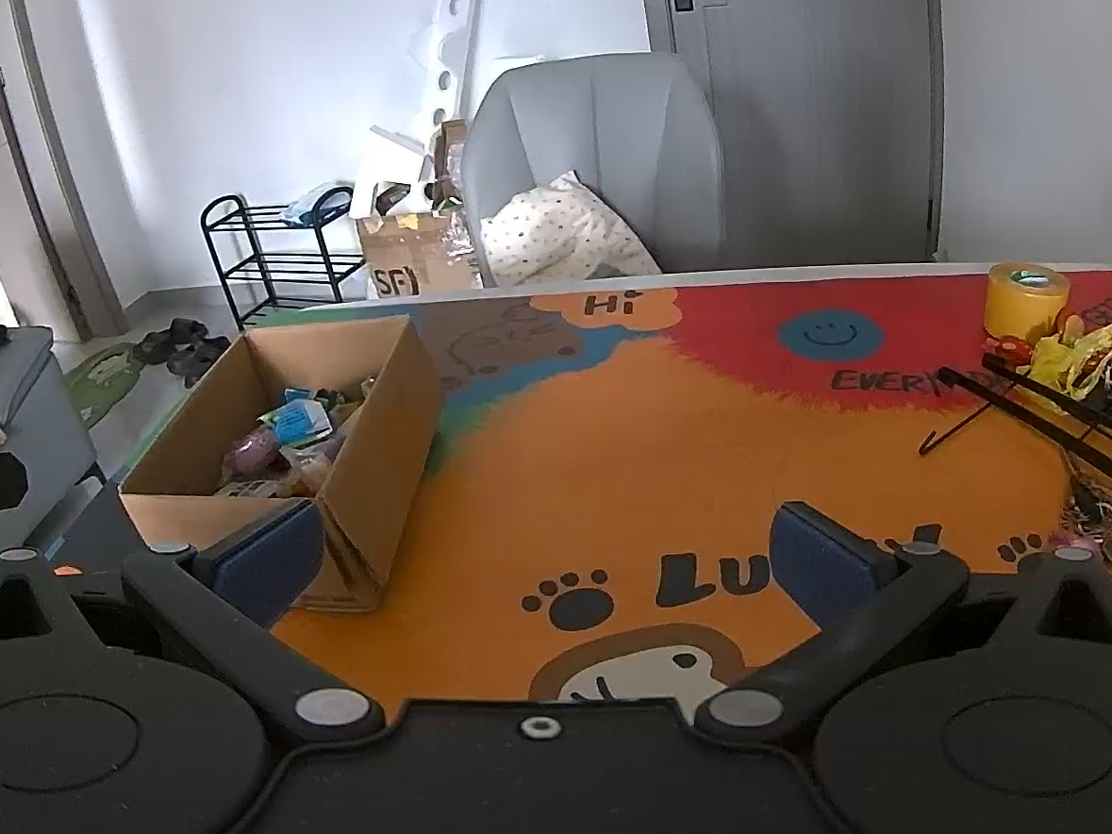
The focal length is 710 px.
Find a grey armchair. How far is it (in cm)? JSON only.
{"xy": [627, 120], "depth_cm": 120.6}
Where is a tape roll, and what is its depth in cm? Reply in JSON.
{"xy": [1026, 298], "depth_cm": 48.7}
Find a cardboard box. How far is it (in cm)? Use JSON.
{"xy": [366, 494], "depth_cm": 39.6}
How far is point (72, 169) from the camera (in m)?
2.481
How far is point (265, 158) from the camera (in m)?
2.402
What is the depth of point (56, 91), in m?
2.330
